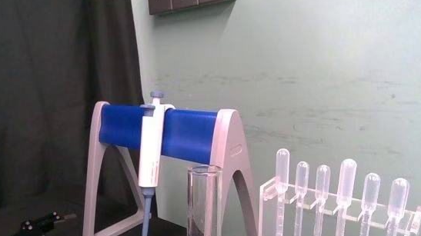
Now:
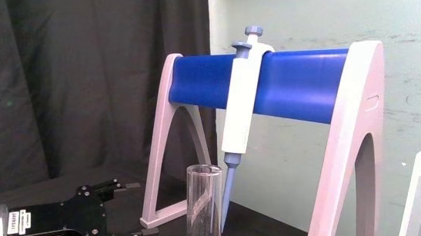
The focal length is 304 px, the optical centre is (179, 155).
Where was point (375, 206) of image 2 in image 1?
[254, 218]
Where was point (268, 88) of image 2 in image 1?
[171, 137]
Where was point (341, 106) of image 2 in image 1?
[214, 154]
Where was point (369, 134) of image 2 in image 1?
[238, 171]
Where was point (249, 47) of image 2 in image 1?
[153, 108]
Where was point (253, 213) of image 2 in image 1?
[178, 227]
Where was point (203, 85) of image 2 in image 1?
[125, 130]
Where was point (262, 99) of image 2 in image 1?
[167, 145]
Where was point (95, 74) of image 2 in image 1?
[33, 110]
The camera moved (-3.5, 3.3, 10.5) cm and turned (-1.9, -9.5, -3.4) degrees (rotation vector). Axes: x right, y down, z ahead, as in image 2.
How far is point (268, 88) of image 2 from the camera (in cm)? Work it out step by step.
In image 1: (171, 137)
Lens distortion: small
Without the rotation = (171, 137) rotated by (1.9, 9.5, 3.4) degrees = (223, 128)
Parallax in x = 223 - 268 = -45 px
Pixels from centre = 223 - 179 = 44 px
Depth = (focal length * move right - pixels from centre * move ahead) / parallax = (304 * (-3.5) - 44 * 10.5) / (-45) = (-1064 - 462) / (-45) = -1526 / (-45) = 33.9 cm
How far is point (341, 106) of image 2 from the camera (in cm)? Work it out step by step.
In image 1: (214, 154)
Lens distortion: small
Without the rotation = (214, 154) rotated by (1.9, 9.5, 3.4) degrees = (267, 147)
Parallax in x = 267 - 341 = -74 px
Pixels from centre = 267 - 179 = 88 px
Depth = (focal length * move right - pixels from centre * move ahead) / parallax = (304 * (-3.5) - 88 * 10.5) / (-74) = (-1064 - 924) / (-74) = -1988 / (-74) = 26.9 cm
